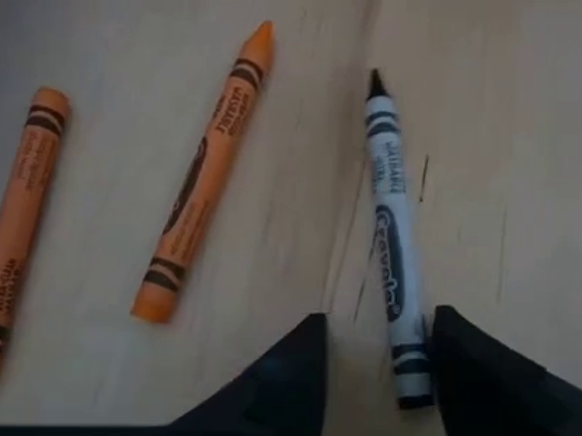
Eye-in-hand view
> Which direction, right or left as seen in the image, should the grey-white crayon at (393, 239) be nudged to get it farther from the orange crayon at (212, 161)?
Right.
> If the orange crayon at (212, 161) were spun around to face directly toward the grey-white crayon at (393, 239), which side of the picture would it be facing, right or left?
Right.
